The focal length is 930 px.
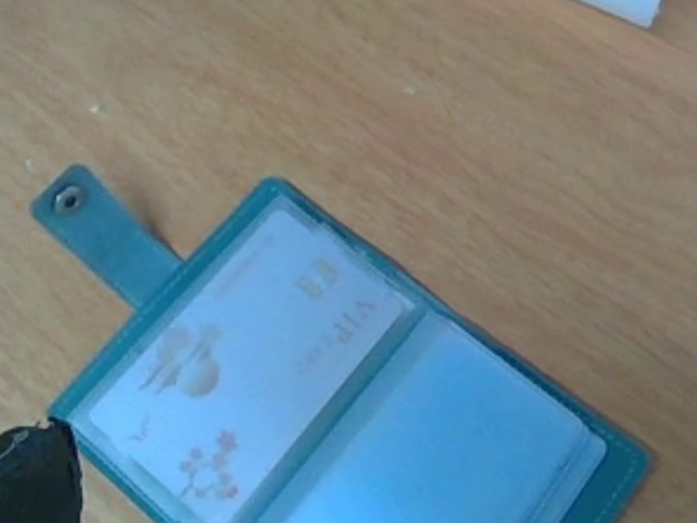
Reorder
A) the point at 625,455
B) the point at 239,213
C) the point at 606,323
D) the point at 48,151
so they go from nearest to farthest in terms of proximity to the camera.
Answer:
the point at 625,455 → the point at 606,323 → the point at 239,213 → the point at 48,151

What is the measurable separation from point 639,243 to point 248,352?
0.434ft

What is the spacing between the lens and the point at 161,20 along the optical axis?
14.19 inches

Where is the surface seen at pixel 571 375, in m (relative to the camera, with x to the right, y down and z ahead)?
(0.071, 0.037, 0.295)

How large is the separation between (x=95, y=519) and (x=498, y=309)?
0.14 meters

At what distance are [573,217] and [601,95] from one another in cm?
5.0

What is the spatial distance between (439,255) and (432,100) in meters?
0.06

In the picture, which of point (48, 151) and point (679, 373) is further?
point (48, 151)

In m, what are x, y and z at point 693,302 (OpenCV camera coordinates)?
(0.113, 0.014, 0.296)

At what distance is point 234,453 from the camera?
29.1cm

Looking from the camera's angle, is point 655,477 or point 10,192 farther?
point 10,192

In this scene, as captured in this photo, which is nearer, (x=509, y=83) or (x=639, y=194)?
(x=639, y=194)

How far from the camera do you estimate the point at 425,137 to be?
32.9 centimetres

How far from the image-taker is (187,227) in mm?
330

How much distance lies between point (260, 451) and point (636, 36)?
0.20 meters

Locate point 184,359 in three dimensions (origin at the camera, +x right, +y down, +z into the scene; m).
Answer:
(-0.049, 0.029, 0.301)

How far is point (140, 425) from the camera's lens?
296 mm

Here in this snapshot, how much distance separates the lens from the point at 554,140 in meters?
0.32

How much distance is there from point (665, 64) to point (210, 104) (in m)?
0.17

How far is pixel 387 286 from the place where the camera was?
0.997ft

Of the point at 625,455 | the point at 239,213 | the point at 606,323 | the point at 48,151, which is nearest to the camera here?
the point at 625,455

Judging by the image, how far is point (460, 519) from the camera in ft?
0.90

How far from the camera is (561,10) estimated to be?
34.1 centimetres
